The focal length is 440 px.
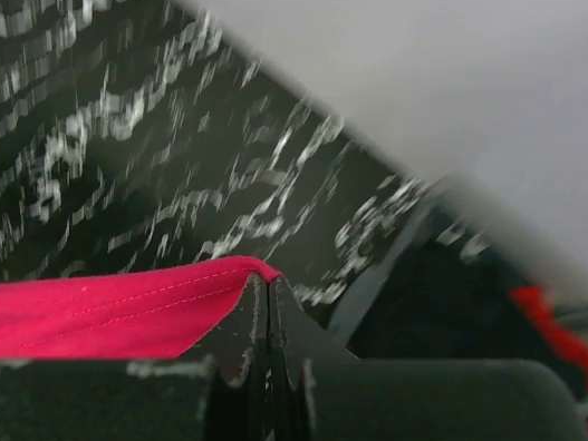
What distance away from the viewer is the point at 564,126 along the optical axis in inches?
17.22

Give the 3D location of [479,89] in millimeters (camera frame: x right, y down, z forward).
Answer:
(191, -135, 460)

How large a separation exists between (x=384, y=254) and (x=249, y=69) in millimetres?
302

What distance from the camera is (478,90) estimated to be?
461mm

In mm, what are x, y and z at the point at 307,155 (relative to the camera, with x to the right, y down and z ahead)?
(17, -84, 568)

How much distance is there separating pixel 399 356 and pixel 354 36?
348mm

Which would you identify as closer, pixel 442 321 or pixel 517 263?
pixel 442 321

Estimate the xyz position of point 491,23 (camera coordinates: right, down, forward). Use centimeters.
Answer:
(17.8, -17.8, 40.4)

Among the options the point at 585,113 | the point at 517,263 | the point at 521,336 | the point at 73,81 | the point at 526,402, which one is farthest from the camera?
the point at 517,263

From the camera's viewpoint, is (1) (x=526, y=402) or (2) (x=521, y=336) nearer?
(1) (x=526, y=402)

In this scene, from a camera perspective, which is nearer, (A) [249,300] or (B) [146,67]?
(A) [249,300]

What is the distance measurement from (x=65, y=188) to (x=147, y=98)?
0.490 feet

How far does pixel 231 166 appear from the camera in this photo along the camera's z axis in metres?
0.53

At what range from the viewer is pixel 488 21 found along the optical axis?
403 millimetres

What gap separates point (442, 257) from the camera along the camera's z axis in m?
0.51

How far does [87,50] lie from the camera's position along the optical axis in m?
0.53

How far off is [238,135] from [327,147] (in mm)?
119

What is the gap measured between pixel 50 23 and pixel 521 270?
2.198ft

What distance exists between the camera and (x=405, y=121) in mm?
547

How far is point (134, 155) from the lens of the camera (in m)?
0.50

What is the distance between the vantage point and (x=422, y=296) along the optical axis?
1.529 feet

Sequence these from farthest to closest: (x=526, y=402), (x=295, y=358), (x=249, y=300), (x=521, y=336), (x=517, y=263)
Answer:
(x=517, y=263) > (x=521, y=336) > (x=249, y=300) > (x=295, y=358) > (x=526, y=402)

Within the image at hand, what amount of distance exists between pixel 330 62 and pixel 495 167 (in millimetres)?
234
